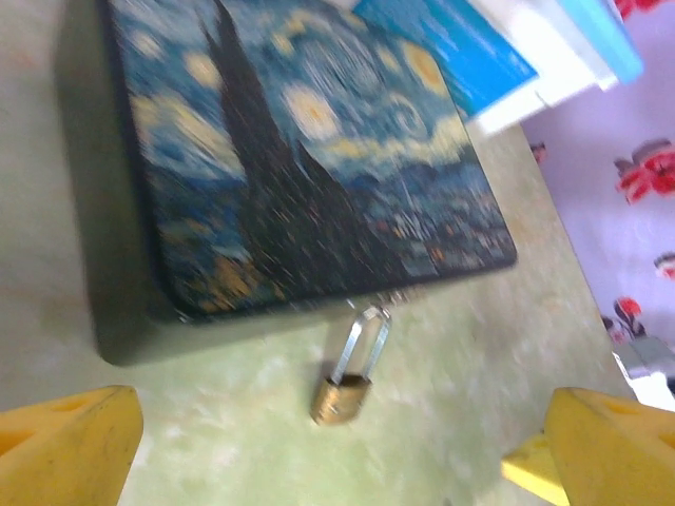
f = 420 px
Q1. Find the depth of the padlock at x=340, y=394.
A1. approximately 8.8 inches

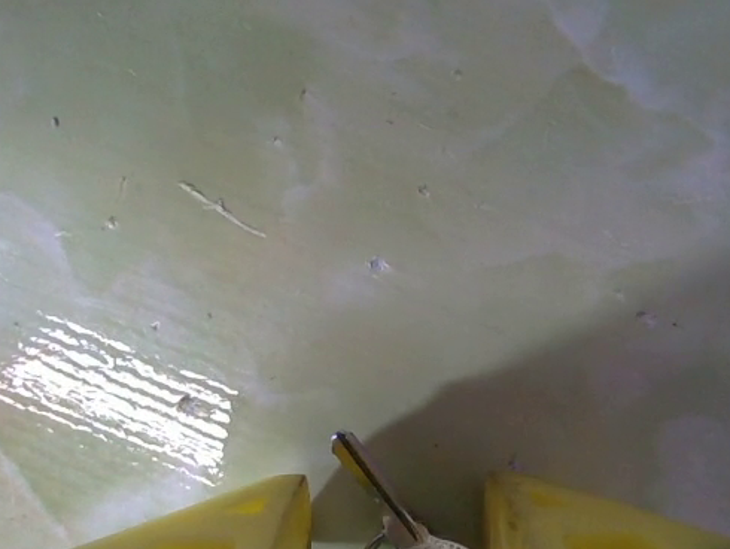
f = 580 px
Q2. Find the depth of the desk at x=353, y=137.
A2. approximately 3.6 inches

